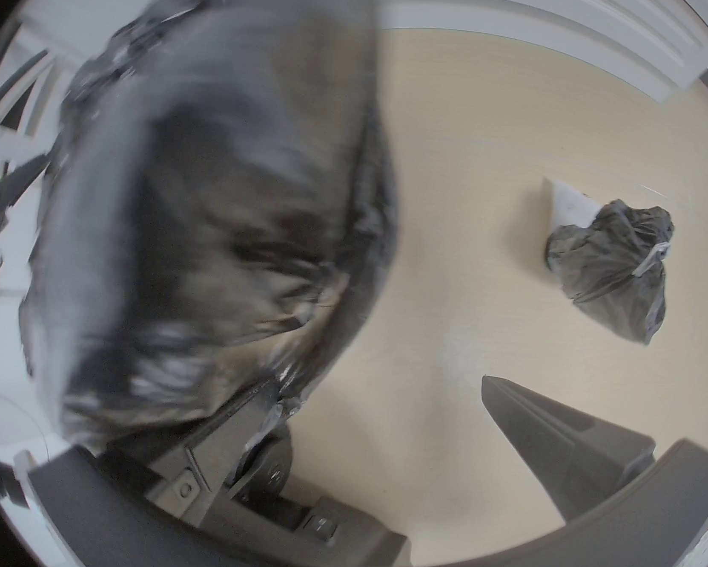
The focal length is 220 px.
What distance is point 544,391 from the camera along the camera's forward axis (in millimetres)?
201

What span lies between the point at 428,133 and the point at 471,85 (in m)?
0.114

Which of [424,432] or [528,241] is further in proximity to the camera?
[424,432]

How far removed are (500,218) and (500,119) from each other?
0.145 m

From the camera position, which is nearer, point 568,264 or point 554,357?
point 568,264

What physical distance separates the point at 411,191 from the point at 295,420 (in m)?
0.350

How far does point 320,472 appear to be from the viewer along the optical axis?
0.285 m

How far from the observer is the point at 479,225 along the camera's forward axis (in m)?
0.225

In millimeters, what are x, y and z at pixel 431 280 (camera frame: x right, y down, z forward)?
(87, -3, 241)

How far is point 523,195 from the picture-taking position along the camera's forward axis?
0.685 ft

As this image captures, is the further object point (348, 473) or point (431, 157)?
point (348, 473)

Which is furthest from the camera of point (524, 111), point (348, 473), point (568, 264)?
point (348, 473)

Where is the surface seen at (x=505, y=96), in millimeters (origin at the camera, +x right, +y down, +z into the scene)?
(209, -264, 203)

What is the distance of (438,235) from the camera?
0.239 m

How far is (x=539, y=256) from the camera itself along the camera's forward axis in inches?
8.06

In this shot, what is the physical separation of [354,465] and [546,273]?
36.3cm

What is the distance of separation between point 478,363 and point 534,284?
0.114 metres

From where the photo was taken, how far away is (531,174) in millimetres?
204

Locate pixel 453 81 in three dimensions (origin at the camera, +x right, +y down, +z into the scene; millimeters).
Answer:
(137, -290, 222)

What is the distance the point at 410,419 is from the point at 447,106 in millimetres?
414

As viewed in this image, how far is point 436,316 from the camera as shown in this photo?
0.239 metres

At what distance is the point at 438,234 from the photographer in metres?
0.239

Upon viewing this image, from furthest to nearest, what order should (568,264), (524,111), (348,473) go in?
(348,473) > (524,111) > (568,264)
